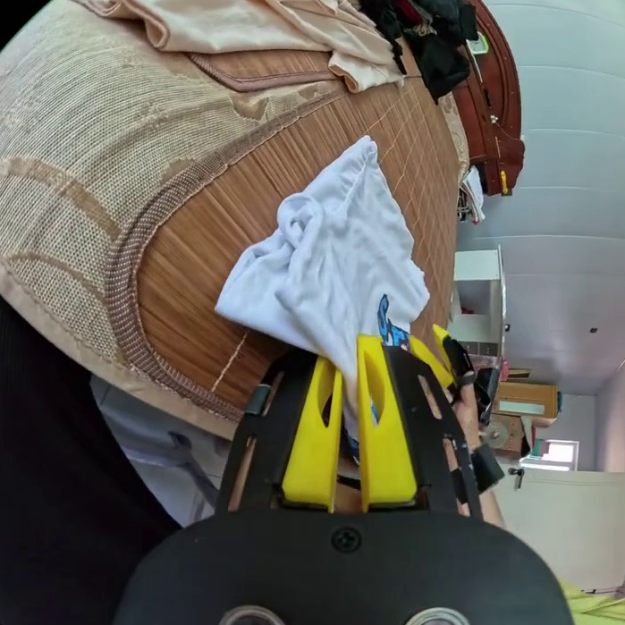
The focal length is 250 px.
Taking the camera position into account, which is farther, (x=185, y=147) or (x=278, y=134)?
(x=278, y=134)

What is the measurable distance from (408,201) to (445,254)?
1.988ft

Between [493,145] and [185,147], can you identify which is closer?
[185,147]

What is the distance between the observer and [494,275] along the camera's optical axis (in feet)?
8.024

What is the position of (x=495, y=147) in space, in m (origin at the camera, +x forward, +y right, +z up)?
(2.034, 1.951, 1.956)

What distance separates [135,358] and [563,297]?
4981mm

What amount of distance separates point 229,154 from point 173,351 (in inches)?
8.50

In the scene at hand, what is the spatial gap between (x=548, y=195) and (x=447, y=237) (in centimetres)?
263.6

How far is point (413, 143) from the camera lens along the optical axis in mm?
895

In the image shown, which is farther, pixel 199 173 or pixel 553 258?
pixel 553 258

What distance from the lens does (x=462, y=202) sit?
8.138 feet

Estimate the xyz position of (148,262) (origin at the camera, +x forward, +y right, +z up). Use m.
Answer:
(0.184, -0.134, 0.043)

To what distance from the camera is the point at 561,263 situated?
2530mm

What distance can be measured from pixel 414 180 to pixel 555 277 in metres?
3.831

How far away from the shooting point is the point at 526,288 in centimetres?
319.0

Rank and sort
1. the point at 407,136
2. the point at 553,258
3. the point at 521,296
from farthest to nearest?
1. the point at 521,296
2. the point at 553,258
3. the point at 407,136

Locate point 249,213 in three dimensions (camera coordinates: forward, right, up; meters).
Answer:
(0.274, -0.072, 0.112)

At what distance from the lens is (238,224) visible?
0.852 ft

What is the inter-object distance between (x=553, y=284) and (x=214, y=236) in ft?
15.313

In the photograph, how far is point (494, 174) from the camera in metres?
2.318

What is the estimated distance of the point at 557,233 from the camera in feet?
7.747

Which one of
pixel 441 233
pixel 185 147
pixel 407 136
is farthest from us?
pixel 441 233

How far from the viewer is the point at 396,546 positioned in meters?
0.037
